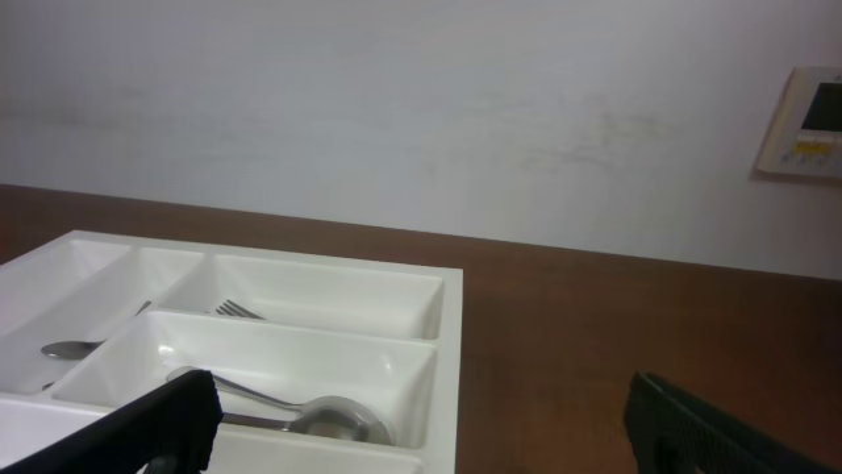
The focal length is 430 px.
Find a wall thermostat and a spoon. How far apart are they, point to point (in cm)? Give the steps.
Wall thermostat: at (803, 146), depth ≈ 51.7 cm
Spoon: at (334, 416), depth ≈ 31.0 cm
Offset across the image ≈ 58.4 cm
Depth offset = 51.7 - 31.0 = 20.7 cm
Straight-line distance = sqrt(offset across the image^2 + depth offset^2) = sqrt(58.4^2 + 20.7^2) = 62.0 cm
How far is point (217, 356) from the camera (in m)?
0.350
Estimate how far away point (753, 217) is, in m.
0.570
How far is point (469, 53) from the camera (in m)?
0.542
